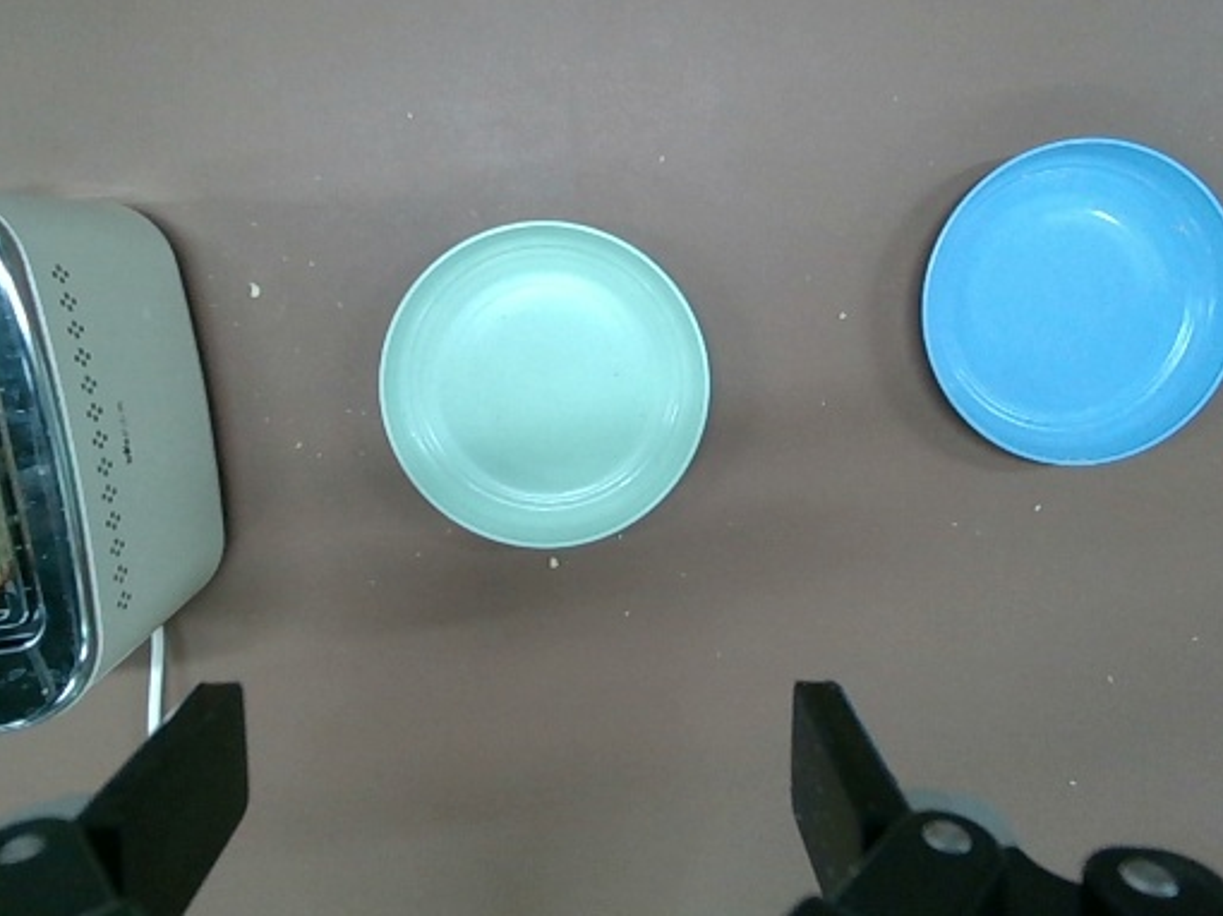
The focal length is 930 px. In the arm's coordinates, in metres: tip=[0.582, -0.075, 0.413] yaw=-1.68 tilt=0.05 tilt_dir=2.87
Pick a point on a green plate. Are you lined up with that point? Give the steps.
Green plate: at (543, 358)
Going straight down, the gripper lands at: (569, 362)
Gap right in the image ≈ -0.016 m
Gap up in the image ≈ 0.003 m
Image right, in the arm's axes = (cos(yaw), sin(yaw)) = (cos(-1.68), sin(-1.68)) = (-0.109, -0.994)
Image up, in the arm's axes = (-sin(yaw), cos(yaw)) = (0.994, -0.109)
Move = gap right × image right + gap up × image up = -0.016 × (-0.109, -0.994) + 0.003 × (0.994, -0.109) = (0.005, 0.016) m
Target = tip + move = (0.582, -0.075) + (0.005, 0.016) = (0.587, -0.059) m
Distance to move = √(0.005² + 0.016²) = 0.017 m
Lined up (within 0.02 m)? 0.017 < 0.02, so yes
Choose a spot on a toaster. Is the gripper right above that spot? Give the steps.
Toaster: at (58, 293)
Going straight down, the gripper lands at: (569, 362)
Gap right in the image ≈ -0.232 m
Gap up in the image ≈ 0.057 m
Image right, in the arm's axes = (cos(yaw), sin(yaw)) = (cos(-1.68), sin(-1.68)) = (-0.109, -0.994)
Image up, in the arm's axes = (-sin(yaw), cos(yaw)) = (0.994, -0.109)
Move = gap right × image right + gap up × image up = -0.232 × (-0.109, -0.994) + 0.057 × (0.994, -0.109) = (0.082, 0.224) m
Target = tip + move = (0.582, -0.075) + (0.082, 0.224) = (0.664, 0.149) m
Distance to move = √(0.082² + 0.224²) = 0.239 m
Lined up (within 0.02 m)? 0.239 ≥ 0.02, so no
